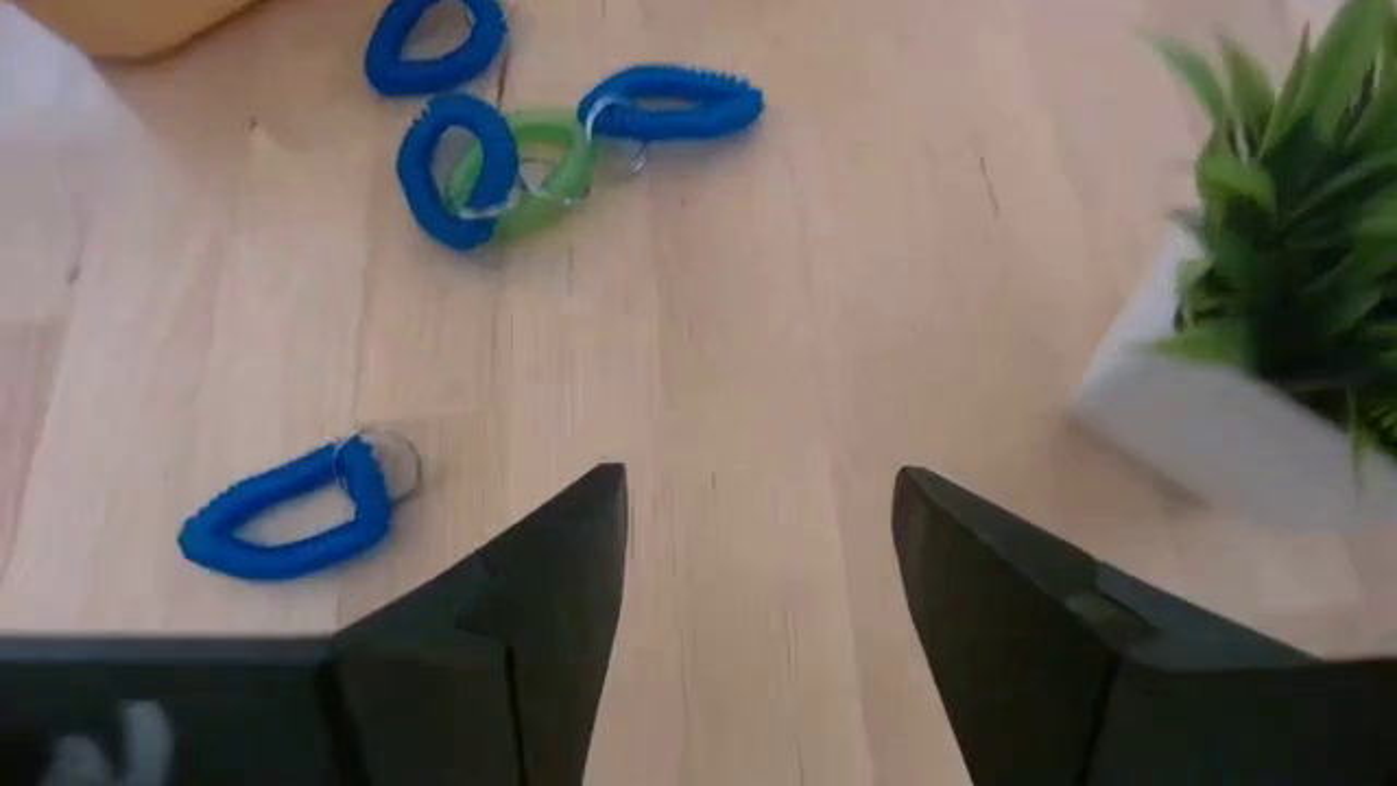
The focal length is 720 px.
Give the true size of the blue keychain @ (341, 461) along its longest axis. Round it.
5 cm
How far is the green keychain @ (546, 127) from where the picture was taken? Round it.
24 cm
